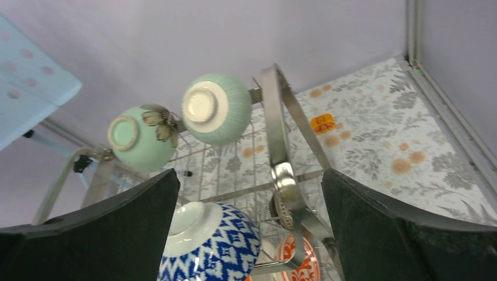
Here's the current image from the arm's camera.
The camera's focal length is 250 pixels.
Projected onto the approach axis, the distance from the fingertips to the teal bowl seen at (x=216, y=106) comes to 6.7 inches.
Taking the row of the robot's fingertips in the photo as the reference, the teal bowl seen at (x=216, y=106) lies above it.
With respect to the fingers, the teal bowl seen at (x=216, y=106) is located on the left.
